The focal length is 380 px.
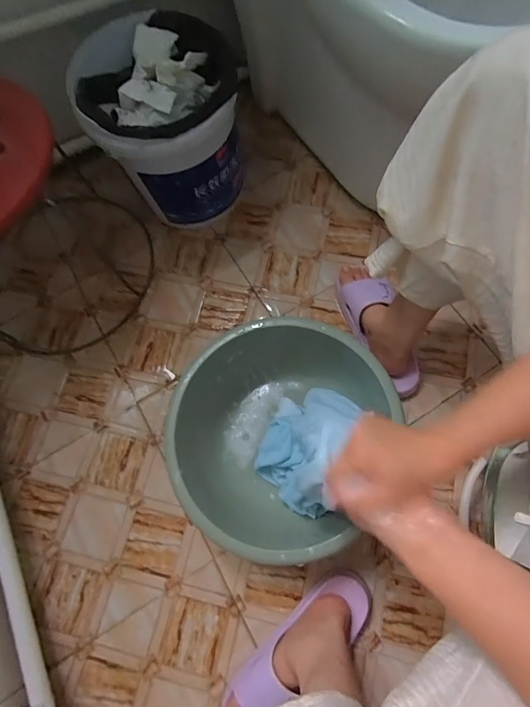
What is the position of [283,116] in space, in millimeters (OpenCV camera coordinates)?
(44, -528, 839)

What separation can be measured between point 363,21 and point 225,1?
1.420 ft

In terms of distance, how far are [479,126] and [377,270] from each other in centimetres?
19.5

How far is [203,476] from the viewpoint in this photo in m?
0.633

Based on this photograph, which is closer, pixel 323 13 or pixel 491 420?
pixel 491 420

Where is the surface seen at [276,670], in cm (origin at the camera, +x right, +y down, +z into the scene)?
(1.8, 41.8, 50.9)

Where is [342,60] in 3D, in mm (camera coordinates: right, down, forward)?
(119, -449, 568)

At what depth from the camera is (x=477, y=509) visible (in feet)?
2.037

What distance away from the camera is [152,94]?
1.904 ft

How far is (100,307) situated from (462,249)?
2.206ft

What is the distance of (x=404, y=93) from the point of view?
521 millimetres

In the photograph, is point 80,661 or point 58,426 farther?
point 58,426

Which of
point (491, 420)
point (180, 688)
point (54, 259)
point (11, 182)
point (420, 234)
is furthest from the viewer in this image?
point (54, 259)

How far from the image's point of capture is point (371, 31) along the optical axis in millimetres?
463

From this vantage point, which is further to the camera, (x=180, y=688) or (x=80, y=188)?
(x=80, y=188)

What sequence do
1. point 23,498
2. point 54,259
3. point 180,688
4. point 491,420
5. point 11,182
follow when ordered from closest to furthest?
1. point 491,420
2. point 11,182
3. point 180,688
4. point 23,498
5. point 54,259

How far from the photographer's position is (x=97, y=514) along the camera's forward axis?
26.11 inches

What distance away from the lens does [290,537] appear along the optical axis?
0.580 metres

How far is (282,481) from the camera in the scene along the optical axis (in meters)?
0.623

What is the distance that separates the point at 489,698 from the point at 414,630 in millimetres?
334

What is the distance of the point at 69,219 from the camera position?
0.853 meters

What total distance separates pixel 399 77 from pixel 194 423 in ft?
1.974

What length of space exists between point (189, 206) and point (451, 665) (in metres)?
0.760
